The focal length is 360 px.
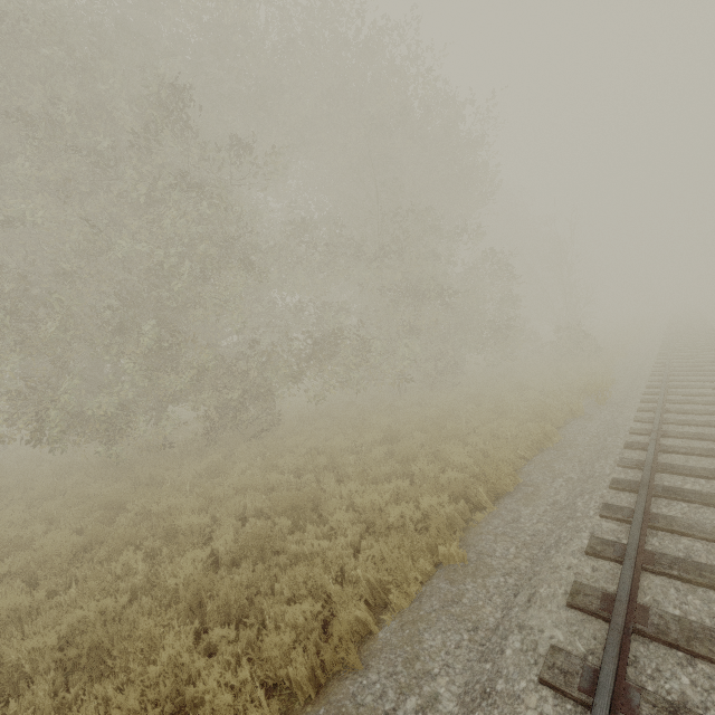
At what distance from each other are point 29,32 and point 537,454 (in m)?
16.3

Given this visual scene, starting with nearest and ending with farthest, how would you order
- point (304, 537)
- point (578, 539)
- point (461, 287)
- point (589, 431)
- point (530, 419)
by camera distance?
1. point (578, 539)
2. point (304, 537)
3. point (589, 431)
4. point (530, 419)
5. point (461, 287)

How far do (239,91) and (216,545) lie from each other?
576 inches

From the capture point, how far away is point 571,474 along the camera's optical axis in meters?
6.96

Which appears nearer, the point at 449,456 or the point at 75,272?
the point at 449,456

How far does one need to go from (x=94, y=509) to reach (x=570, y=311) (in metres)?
28.9

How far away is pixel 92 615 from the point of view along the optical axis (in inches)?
190

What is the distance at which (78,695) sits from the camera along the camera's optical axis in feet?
13.6

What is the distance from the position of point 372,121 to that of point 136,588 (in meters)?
16.2

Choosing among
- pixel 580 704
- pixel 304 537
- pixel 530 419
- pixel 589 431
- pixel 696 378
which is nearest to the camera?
pixel 580 704

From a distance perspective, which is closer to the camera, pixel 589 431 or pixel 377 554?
pixel 377 554

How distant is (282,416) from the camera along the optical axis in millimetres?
15172

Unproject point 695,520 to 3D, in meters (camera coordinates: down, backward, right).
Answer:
(2.23, -4.91, 4.65)

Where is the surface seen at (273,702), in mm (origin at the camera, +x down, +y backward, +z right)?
(3623, -3758, -887)

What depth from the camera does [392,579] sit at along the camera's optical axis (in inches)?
205

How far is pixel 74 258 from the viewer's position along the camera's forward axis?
34.4 feet

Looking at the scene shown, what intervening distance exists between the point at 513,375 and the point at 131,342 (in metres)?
17.1

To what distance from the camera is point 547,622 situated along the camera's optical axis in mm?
3623

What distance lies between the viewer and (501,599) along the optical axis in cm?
419

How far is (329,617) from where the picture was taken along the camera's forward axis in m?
4.87

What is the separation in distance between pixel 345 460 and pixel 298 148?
47.0ft
